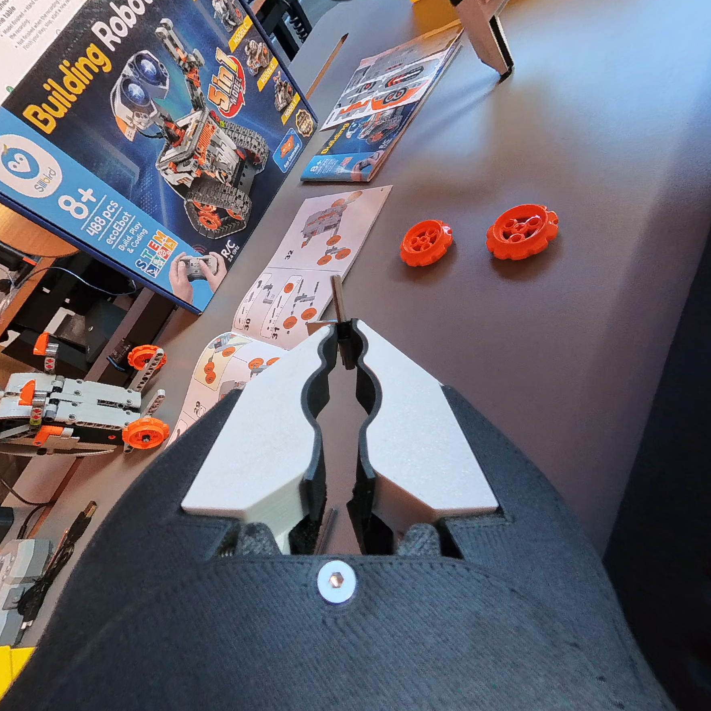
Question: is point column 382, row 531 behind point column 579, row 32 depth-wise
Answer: nope

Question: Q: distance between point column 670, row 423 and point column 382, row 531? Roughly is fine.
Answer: 0.14 m

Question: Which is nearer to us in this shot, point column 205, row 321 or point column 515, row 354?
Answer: point column 515, row 354

